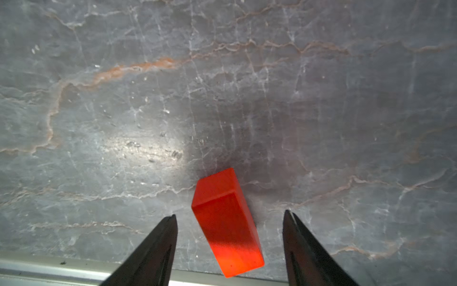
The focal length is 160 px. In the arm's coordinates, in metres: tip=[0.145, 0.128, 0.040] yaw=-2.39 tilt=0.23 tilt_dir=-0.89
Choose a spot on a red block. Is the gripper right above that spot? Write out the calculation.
Red block: at (226, 223)
Spot straight below the gripper: (225, 225)
Error right in the image ~ 0.000 m
Error up in the image ~ 0.001 m
Image right, in the arm's axes = (cos(yaw), sin(yaw)) = (cos(-2.39), sin(-2.39)) = (-0.731, -0.683)
Image up, in the arm's axes = (-sin(yaw), cos(yaw)) = (0.683, -0.731)
Move = error right * image right + error up * image up = 0.000 * (-0.731, -0.683) + 0.001 * (0.683, -0.731) = (0.001, -0.001) m
Goal = tip + move = (0.145, 0.128) + (0.001, -0.001) = (0.146, 0.127) m
Distance to move = sqrt(0.001**2 + (-0.001)**2) = 0.001 m
Lined up (within 0.02 m)? 0.001 < 0.02, so yes
